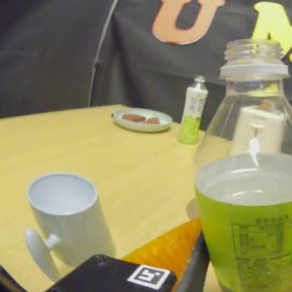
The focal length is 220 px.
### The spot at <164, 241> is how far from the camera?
4.6 inches

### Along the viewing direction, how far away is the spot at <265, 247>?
3.3 inches

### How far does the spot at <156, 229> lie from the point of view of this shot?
10.6 inches

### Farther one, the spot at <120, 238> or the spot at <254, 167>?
The spot at <120, 238>

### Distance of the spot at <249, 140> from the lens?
3.4 inches

